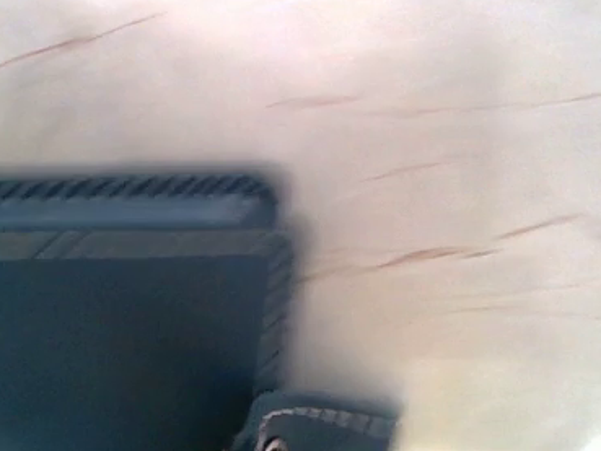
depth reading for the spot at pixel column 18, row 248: 4.2 in.
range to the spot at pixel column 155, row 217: 4.2 in.
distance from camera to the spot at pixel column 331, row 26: 3.9 in.
